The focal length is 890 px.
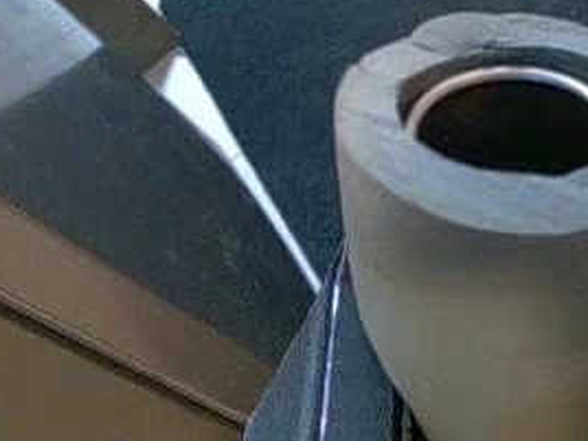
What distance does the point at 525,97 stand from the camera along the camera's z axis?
69 mm

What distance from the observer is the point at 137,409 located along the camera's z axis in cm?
64.6

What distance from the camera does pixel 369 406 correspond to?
0.241 ft

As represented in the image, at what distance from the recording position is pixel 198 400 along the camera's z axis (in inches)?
26.41

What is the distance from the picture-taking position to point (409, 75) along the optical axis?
70mm

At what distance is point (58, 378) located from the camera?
593 millimetres

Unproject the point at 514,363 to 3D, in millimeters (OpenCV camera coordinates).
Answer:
(16, 10, 63)

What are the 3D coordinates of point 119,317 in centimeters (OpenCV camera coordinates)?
(-10.7, 5.9, 58.7)

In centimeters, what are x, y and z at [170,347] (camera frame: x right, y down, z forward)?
(-8.1, 8.3, 62.6)

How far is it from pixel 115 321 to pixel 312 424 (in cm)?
52.7

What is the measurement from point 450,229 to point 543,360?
13 mm

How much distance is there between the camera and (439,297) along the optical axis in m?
0.062

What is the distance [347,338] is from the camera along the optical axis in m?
0.079

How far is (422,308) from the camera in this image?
0.207 ft
